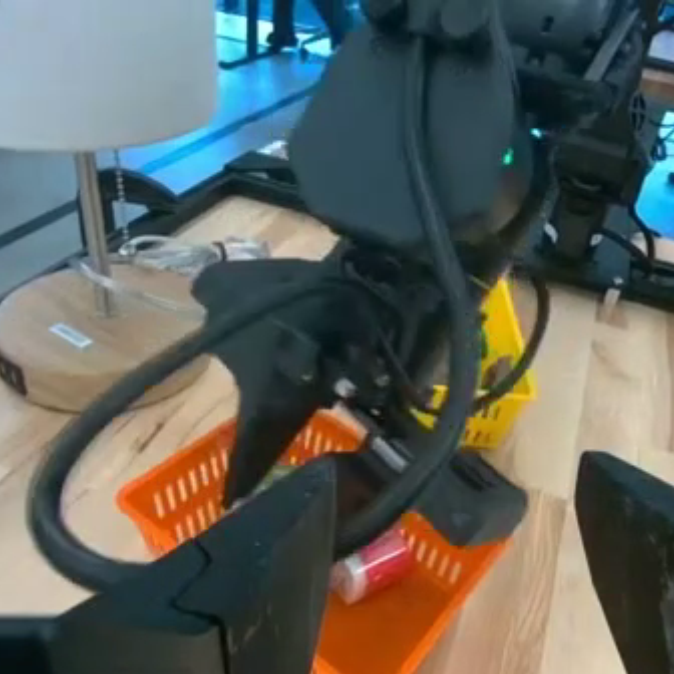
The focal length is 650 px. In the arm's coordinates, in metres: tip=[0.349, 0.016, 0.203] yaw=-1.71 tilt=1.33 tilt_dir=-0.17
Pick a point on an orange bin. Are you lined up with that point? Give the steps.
Orange bin: at (382, 632)
Going straight down, the gripper lands: below the image
Error right in the image ≈ 0.007 m
Error up in the image ≈ 0.111 m
Image right, in the arm's axes = (cos(yaw), sin(yaw)) = (cos(-1.71), sin(-1.71)) = (-0.139, -0.990)
Image up, in the arm's axes = (-sin(yaw), cos(yaw)) = (0.990, -0.139)
Move = error right × image right + error up × image up = 0.007 × (-0.139, -0.990) + 0.111 × (0.990, -0.139) = (0.109, -0.022) m
New position = tip + move = (0.349, 0.016) + (0.109, -0.022) = (0.458, -0.006) m
Length of the move = √(0.109² + (-0.022)²) = 0.111 m
Lined up (within 0.02 m)? 0.111 ≥ 0.02, so no
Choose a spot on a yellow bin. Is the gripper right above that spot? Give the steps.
Yellow bin: at (488, 428)
Going straight down, the gripper lands: below the image
Error right in the image ≈ 0.067 m
Error up in the image ≈ 0.248 m
Image right, in the arm's axes = (cos(yaw), sin(yaw)) = (cos(-1.71), sin(-1.71)) = (-0.139, -0.990)
Image up, in the arm's axes = (-sin(yaw), cos(yaw)) = (0.990, -0.139)
Move = error right × image right + error up × image up = 0.067 × (-0.139, -0.990) + 0.248 × (0.990, -0.139) = (0.236, -0.101) m
New position = tip + move = (0.349, 0.016) + (0.236, -0.101) = (0.585, -0.085) m
Length of the move = √(0.236² + (-0.101)²) = 0.257 m
Lined up (within 0.02 m)? 0.257 ≥ 0.02, so no
